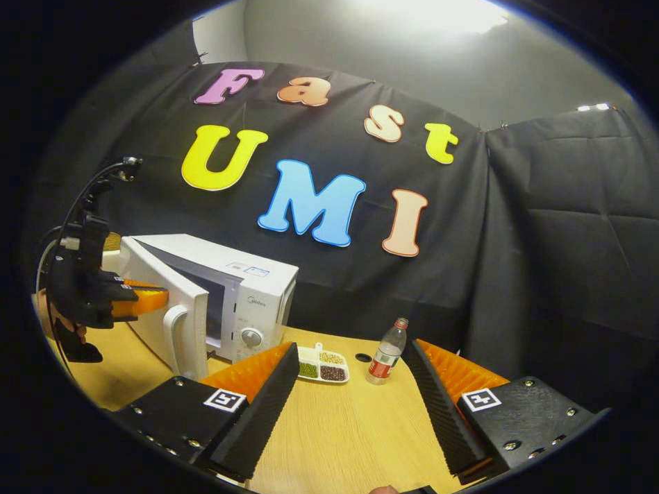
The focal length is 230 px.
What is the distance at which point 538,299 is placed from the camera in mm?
506

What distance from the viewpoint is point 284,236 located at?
31.04 inches

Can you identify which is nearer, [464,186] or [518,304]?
[518,304]

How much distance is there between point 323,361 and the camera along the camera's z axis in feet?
1.59

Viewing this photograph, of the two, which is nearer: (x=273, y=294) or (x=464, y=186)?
(x=273, y=294)

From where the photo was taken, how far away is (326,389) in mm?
386

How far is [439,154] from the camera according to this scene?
33.84 inches

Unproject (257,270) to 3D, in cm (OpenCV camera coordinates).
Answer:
(-16.0, 5.9, 47.5)

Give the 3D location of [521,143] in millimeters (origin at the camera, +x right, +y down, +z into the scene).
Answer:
(912, -599, 666)

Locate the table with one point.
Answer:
(339,435)

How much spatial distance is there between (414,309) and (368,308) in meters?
0.20

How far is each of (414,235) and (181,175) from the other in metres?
1.00

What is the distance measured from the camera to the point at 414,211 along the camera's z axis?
2.747 ft

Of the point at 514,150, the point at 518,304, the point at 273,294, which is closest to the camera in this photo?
the point at 273,294

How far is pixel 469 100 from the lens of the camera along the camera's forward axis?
96.1 cm

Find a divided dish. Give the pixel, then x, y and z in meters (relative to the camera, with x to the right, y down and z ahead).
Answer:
(322, 364), at (-0.025, 0.322, 0.470)

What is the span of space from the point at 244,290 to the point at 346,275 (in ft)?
1.66

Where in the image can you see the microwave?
(235, 289)

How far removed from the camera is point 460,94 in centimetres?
95.9

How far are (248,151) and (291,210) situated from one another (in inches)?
13.06
